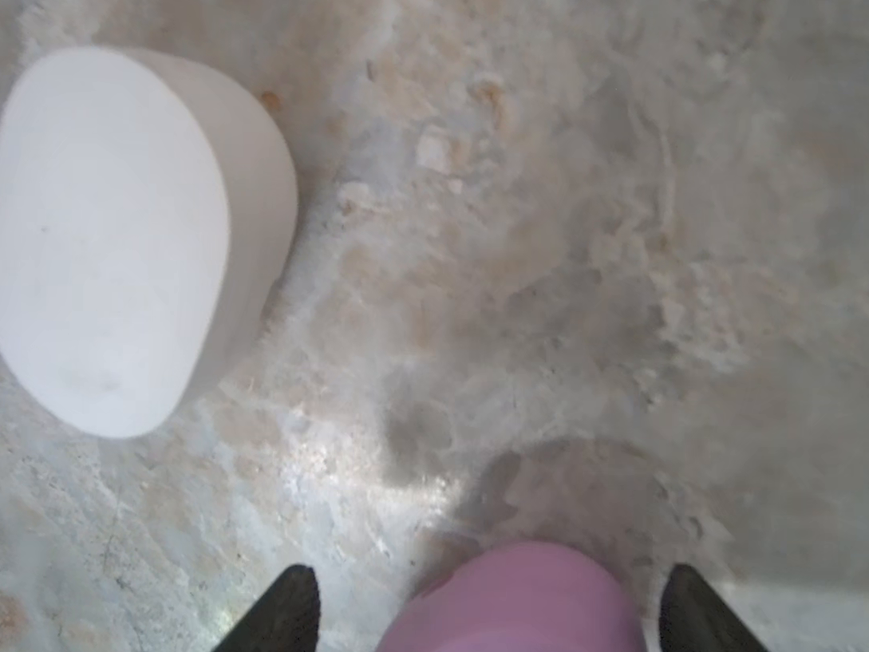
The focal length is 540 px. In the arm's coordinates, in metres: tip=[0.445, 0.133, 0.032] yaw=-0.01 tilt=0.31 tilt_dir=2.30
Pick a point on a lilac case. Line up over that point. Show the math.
Lilac case: at (511, 638)
Going straight down, the gripper lands at: (485, 589)
Offset right in the image ~ 0.007 m
Offset up in the image ~ 0.004 m
Image right, in the arm's axes = (cos(yaw), sin(yaw)) = (cos(-0.01), sin(-0.01)) = (1.000, -0.010)
Image up, in the arm's axes = (-sin(yaw), cos(yaw)) = (0.010, 1.000)
Move = offset right * image right + offset up * image up = 0.007 * (1.000, -0.010) + 0.004 * (0.010, 1.000) = (0.007, 0.004) m
New position = tip + move = (0.445, 0.133) + (0.007, 0.004) = (0.452, 0.137) m
Distance to move = sqrt(0.007**2 + 0.004**2) = 0.008 m
Lined up before moving (within 0.02 m)? 0.008 < 0.02, so yes
